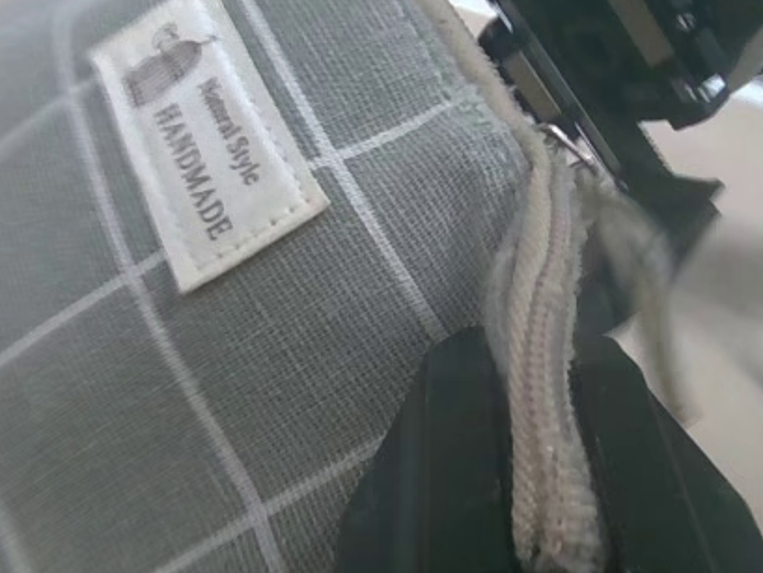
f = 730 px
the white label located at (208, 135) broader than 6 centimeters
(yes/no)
no
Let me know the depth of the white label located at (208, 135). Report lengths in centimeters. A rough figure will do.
11 centimeters
